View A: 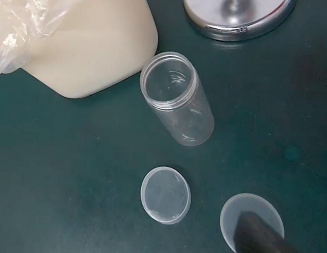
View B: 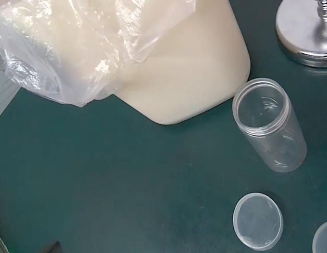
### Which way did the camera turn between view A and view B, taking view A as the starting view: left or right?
left

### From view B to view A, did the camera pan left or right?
right

